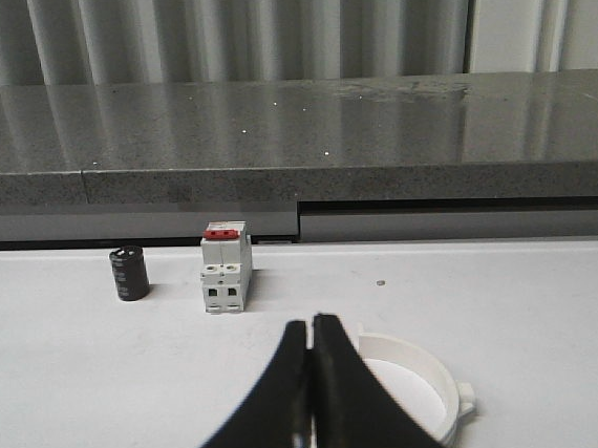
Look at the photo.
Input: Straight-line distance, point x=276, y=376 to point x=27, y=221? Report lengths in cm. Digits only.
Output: 60
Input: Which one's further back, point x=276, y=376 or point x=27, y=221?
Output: point x=27, y=221
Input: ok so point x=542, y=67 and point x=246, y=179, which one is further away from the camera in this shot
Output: point x=542, y=67
